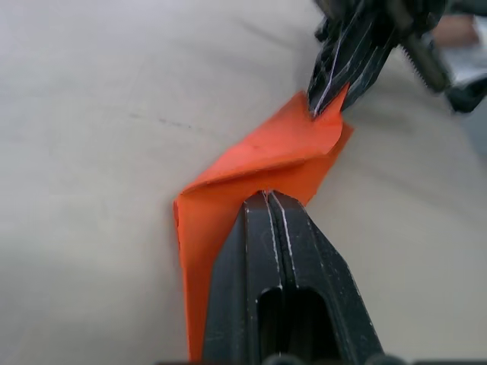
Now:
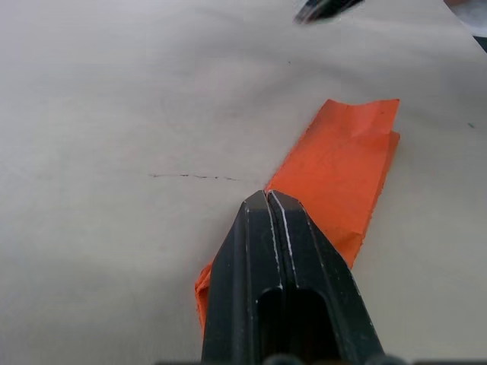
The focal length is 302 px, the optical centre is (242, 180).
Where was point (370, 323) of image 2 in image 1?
on the gripper
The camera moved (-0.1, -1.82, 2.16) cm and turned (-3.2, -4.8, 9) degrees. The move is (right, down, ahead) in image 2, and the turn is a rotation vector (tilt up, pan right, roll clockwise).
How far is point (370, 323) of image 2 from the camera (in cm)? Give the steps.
Same point in image 1: it moves with the camera, so can't triangulate
Estimated depth ≈ 5.6 cm
